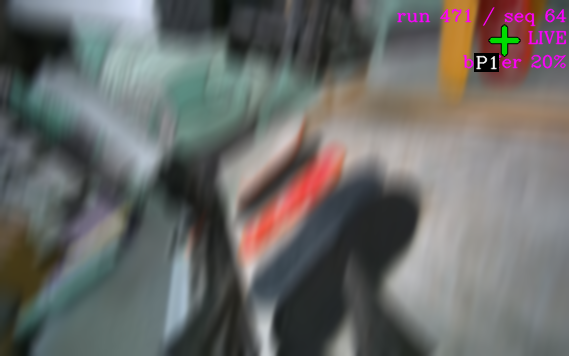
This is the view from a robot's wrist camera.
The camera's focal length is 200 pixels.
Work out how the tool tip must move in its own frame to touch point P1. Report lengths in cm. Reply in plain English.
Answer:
Shift 30.5 centimetres right, 12.3 centimetres up and 27.5 centimetres forward.
